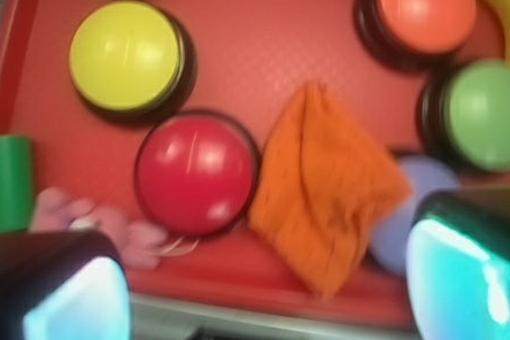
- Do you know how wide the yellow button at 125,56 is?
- 7.3 cm.
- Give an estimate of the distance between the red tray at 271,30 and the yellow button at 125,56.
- 10.6 cm.
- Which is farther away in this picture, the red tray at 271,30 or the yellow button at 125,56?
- The red tray.
